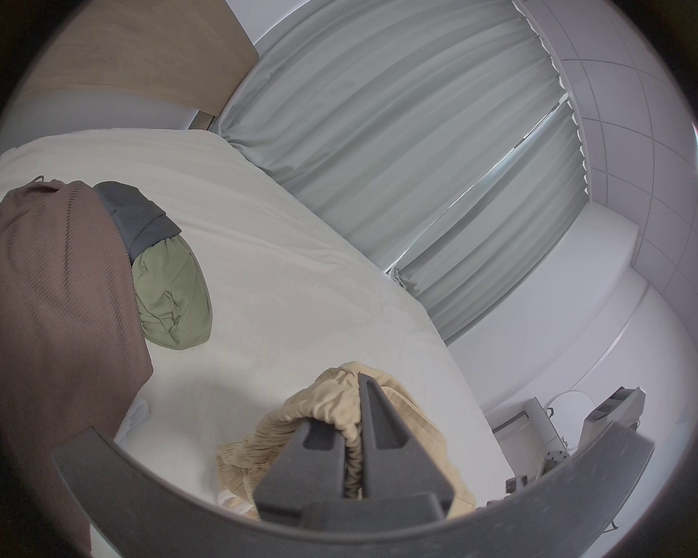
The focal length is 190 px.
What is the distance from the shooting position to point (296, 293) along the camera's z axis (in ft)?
1.298

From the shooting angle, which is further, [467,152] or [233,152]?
[467,152]

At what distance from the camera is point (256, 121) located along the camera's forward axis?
0.730 m

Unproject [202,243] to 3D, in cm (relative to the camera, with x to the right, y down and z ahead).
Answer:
(-25.5, -6.3, 27.4)

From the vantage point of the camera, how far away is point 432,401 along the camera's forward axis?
0.481 m

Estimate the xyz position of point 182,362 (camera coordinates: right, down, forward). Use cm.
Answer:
(-17.7, 8.8, 14.9)

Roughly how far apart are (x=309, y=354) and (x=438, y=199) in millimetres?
1227

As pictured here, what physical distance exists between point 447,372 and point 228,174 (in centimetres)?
124.6

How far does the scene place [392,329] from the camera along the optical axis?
2.160 ft

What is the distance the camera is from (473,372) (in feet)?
5.356

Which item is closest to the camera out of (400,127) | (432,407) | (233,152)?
(432,407)

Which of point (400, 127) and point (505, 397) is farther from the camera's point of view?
point (505, 397)

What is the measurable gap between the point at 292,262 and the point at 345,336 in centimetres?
22.8

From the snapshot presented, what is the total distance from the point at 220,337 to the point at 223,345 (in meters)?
0.012

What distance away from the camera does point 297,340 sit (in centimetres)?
30.5

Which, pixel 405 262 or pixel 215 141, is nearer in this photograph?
pixel 215 141

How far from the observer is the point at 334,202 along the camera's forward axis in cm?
107.1

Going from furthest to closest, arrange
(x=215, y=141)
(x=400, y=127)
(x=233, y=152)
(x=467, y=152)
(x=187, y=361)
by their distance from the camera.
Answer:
(x=467, y=152), (x=400, y=127), (x=233, y=152), (x=215, y=141), (x=187, y=361)

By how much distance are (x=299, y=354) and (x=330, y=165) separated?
1005mm

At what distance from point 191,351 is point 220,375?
4.2 centimetres

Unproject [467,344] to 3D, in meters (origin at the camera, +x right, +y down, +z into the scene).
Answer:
(1.308, 0.719, 1.814)

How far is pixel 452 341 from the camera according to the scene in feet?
6.374

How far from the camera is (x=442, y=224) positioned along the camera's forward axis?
1.209 m
